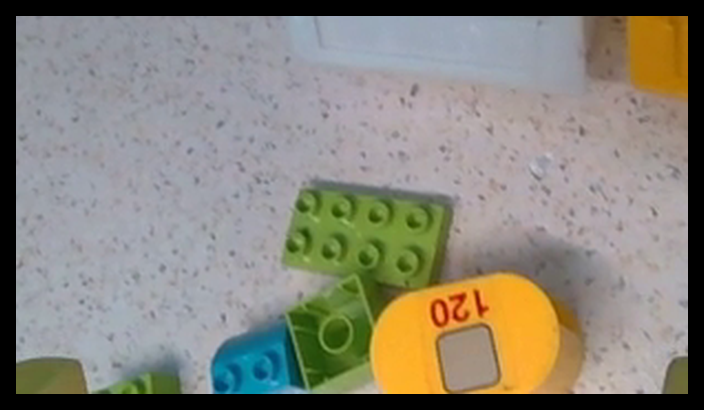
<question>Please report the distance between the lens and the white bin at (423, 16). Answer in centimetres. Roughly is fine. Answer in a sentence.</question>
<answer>It's about 31cm away.</answer>
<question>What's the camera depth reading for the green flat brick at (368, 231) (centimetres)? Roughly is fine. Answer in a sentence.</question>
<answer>It's about 33cm away.</answer>
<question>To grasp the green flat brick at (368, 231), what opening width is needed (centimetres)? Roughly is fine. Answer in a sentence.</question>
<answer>I'd say 3cm.</answer>
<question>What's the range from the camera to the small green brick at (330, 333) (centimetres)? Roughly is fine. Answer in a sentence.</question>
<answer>It's 31cm away.</answer>
